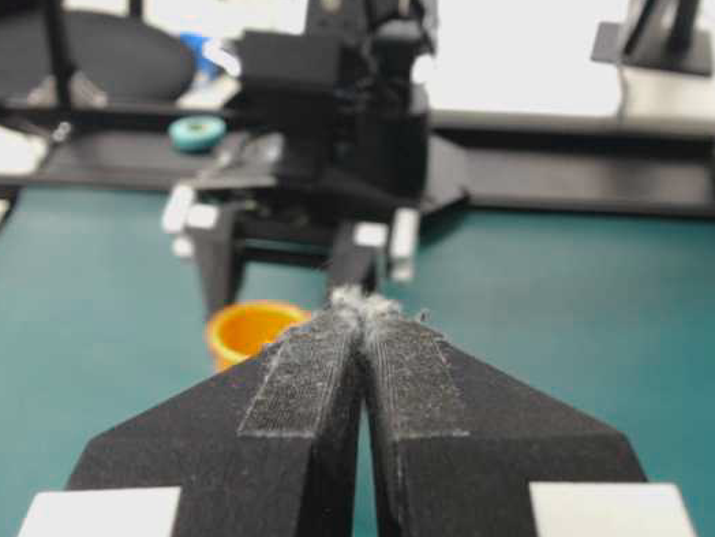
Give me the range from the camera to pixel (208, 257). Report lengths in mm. around 495 mm
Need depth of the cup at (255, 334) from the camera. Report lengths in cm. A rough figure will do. around 49 cm
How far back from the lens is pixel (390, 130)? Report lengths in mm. around 770 mm
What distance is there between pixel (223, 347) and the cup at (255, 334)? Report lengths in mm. around 34 mm
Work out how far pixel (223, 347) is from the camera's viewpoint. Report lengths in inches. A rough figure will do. around 18 in
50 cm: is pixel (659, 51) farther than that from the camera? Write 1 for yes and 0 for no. 1
